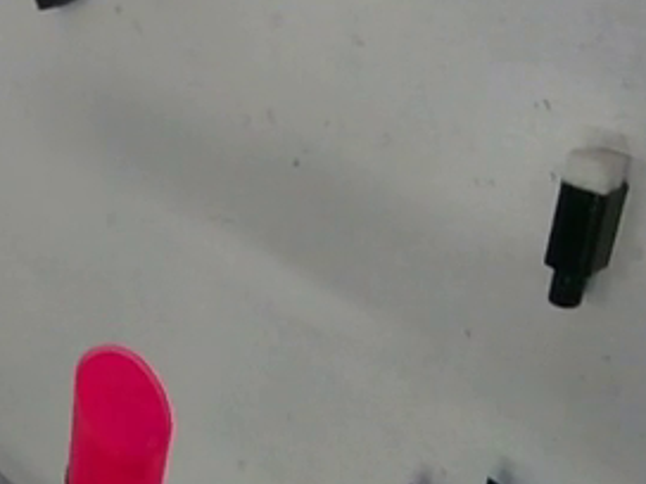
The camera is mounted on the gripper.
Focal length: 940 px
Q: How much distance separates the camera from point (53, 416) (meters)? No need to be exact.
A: Close to 0.51 m.
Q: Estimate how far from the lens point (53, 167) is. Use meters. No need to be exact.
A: About 0.43 m.
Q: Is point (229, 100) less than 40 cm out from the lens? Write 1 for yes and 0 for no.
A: 1
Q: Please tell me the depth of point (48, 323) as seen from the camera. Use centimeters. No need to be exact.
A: Approximately 48 cm.
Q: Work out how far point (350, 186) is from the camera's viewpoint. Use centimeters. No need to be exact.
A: Somewhere near 30 cm.
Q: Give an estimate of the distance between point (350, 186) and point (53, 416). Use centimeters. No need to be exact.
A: That's roughly 28 cm.
